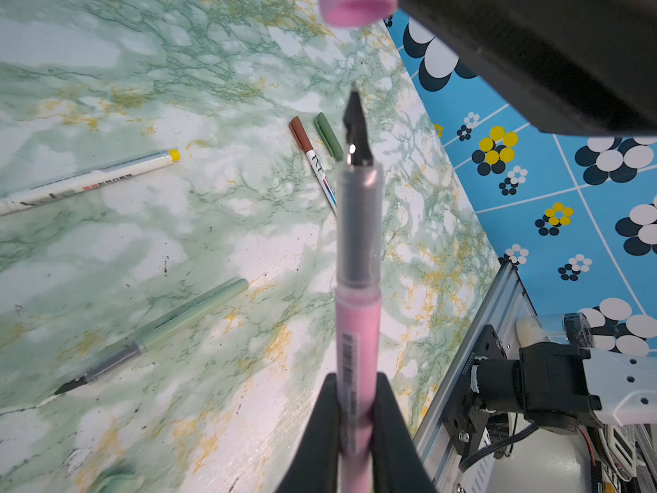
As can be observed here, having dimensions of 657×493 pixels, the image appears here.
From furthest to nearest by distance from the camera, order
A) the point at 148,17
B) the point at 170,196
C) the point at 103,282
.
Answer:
the point at 148,17, the point at 170,196, the point at 103,282

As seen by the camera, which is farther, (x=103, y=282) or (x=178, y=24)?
(x=178, y=24)

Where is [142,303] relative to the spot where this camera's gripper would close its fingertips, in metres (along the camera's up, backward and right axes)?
(0.009, -0.111, -0.138)

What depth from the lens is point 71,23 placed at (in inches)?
8.83

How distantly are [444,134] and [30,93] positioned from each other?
62.2 cm

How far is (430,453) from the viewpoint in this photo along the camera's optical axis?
0.325m

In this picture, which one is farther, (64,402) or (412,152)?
(412,152)

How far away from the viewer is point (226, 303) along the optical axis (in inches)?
9.43

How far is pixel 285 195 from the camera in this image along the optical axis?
0.298 m

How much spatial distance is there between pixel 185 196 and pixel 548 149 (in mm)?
599

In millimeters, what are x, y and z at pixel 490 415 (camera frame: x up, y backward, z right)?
(-222, -384, 230)

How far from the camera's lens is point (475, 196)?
0.594 meters

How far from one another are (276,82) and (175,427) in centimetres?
33.0

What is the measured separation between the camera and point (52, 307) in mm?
183

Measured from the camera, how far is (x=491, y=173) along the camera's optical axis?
558mm

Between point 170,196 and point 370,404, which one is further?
point 170,196

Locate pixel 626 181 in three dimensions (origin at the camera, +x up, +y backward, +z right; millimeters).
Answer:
(103, -426, 509)

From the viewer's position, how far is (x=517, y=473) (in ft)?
1.339

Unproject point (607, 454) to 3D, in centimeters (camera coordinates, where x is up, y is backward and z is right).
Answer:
(-41.5, -56.2, 59.4)

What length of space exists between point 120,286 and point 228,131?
0.522ft

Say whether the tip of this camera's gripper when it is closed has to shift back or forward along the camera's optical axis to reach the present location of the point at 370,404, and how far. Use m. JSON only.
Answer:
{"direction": "back", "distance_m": 0.022}

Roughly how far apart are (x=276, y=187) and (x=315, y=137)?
9.7cm

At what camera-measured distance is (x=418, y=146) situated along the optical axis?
1.649ft

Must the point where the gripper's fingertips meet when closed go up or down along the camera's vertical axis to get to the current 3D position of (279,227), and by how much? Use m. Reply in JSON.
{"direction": "up", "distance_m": 0.065}

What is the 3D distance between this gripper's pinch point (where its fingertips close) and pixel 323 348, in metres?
0.189

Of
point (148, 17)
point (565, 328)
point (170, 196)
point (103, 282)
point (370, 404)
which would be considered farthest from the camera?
point (565, 328)

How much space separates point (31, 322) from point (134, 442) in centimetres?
9.0
